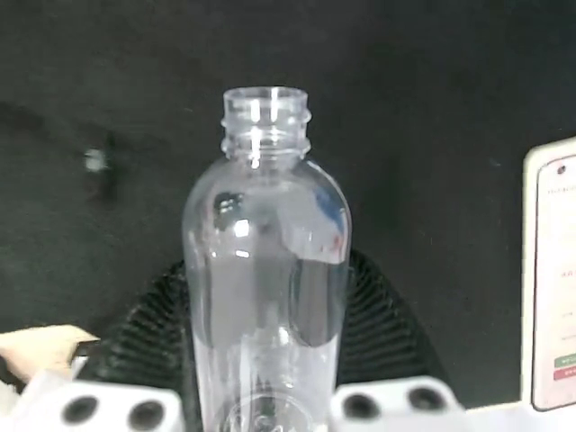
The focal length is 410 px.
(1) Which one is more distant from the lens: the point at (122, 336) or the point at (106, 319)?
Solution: The point at (106, 319).
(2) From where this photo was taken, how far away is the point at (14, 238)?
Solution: ~18.2 cm.
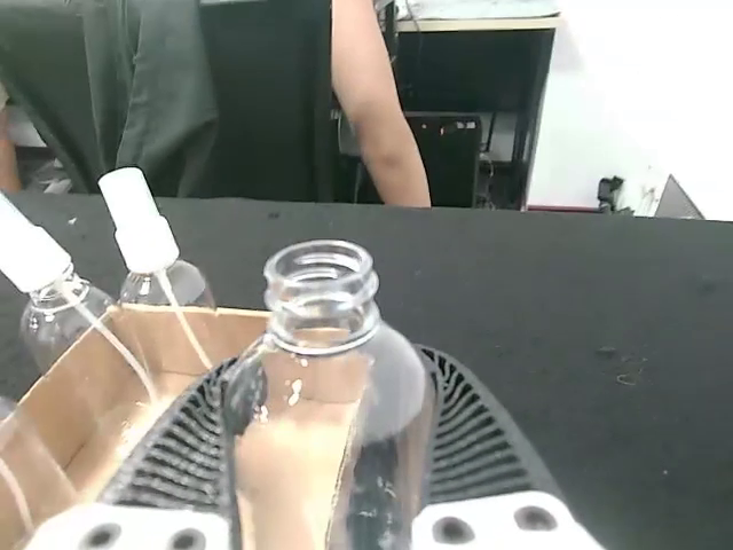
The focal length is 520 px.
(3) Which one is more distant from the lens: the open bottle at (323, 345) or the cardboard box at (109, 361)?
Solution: The cardboard box.
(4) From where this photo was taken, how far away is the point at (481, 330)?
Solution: ~32.7 cm.
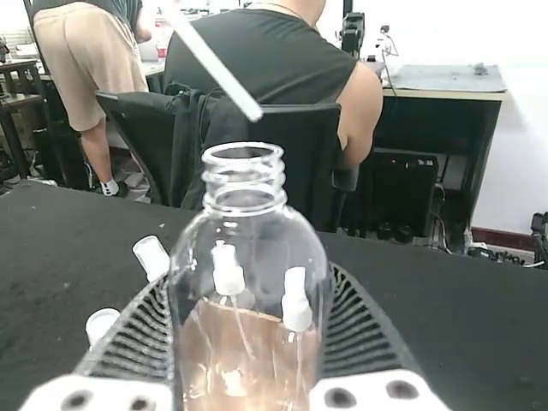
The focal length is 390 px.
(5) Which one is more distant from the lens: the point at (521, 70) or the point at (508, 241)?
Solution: The point at (508, 241).
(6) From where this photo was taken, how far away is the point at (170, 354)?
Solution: ~9.4 cm.
